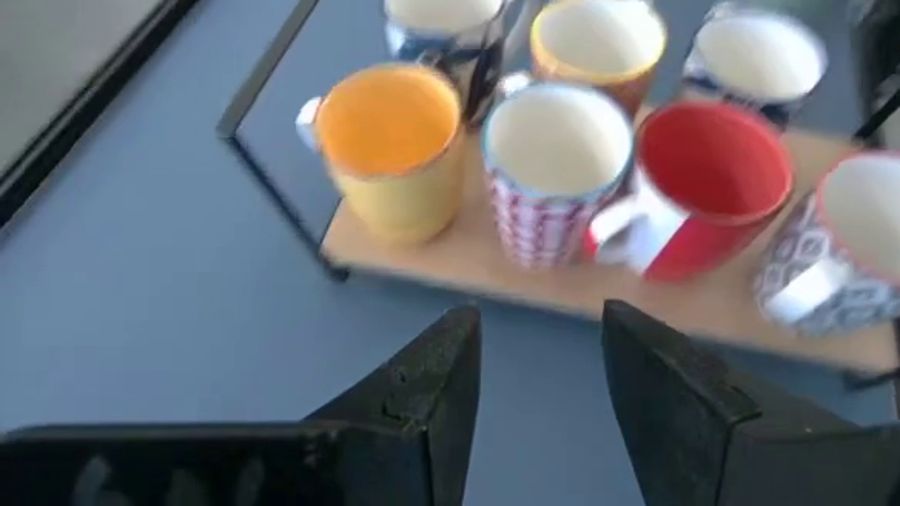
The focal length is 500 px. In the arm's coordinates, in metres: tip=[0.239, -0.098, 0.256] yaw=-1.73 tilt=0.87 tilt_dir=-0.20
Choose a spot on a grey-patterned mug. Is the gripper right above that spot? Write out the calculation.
Grey-patterned mug: pixel (885, 244)
Where the gripper would land: (494, 452)
Offset right in the image ≈ 0.216 m
Offset up in the image ≈ 0.095 m
Image right, in the arm's axes = (cos(yaw), sin(yaw)) = (cos(-1.73), sin(-1.73)) = (-0.159, -0.987)
Image up, in the arm's axes = (-sin(yaw), cos(yaw)) = (0.987, -0.159)
Move = offset right · image right + offset up · image up = 0.216 · (-0.159, -0.987) + 0.095 · (0.987, -0.159) = (0.059, -0.228) m
New position = tip + move = (0.239, -0.098) + (0.059, -0.228) = (0.298, -0.326) m
Length of the move = √(0.059² + (-0.228)²) = 0.236 m
Lined up (within 0.02 m)? 0.236 ≥ 0.02, so no
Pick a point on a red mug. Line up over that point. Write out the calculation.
Red mug: pixel (712, 182)
Where the gripper would land: (494, 452)
Offset right in the image ≈ 0.129 m
Offset up in the image ≈ 0.142 m
Image right, in the arm's axes = (cos(yaw), sin(yaw)) = (cos(-1.73), sin(-1.73)) = (-0.159, -0.987)
Image up, in the arm's axes = (-sin(yaw), cos(yaw)) = (0.987, -0.159)
Move = offset right · image right + offset up · image up = 0.129 · (-0.159, -0.987) + 0.142 · (0.987, -0.159) = (0.120, -0.150) m
New position = tip + move = (0.239, -0.098) + (0.120, -0.150) = (0.359, -0.248) m
Length of the move = √(0.120² + (-0.150)²) = 0.192 m
Lined up before moving (within 0.02 m)? 0.192 ≥ 0.02, so no
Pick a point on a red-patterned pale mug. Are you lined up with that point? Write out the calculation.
Red-patterned pale mug: pixel (557, 167)
Where the gripper would land: (494, 452)
Offset right in the image ≈ 0.028 m
Offset up in the image ≈ 0.134 m
Image right, in the arm's axes = (cos(yaw), sin(yaw)) = (cos(-1.73), sin(-1.73)) = (-0.159, -0.987)
Image up, in the arm's axes = (-sin(yaw), cos(yaw)) = (0.987, -0.159)
Move = offset right · image right + offset up · image up = 0.028 · (-0.159, -0.987) + 0.134 · (0.987, -0.159) = (0.128, -0.049) m
New position = tip + move = (0.239, -0.098) + (0.128, -0.049) = (0.367, -0.147) m
Length of the move = √(0.128² + (-0.049)²) = 0.137 m
Lined up (within 0.02 m)? 0.137 ≥ 0.02, so no
